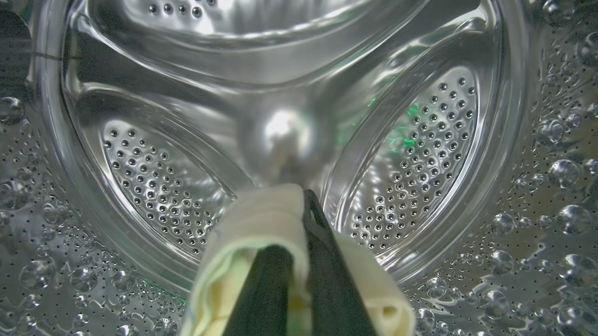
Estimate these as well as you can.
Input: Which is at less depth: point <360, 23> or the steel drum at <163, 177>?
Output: Point <360, 23>, I think.
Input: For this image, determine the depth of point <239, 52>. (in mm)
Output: It's 219 millimeters away.
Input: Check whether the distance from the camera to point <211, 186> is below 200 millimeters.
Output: No.
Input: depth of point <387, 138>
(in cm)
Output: It's 25.4 centimeters away.
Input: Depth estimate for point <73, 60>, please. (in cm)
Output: I'd estimate 21.4 centimeters.
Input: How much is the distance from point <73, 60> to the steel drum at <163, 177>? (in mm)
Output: Somewhere around 147 millimeters.
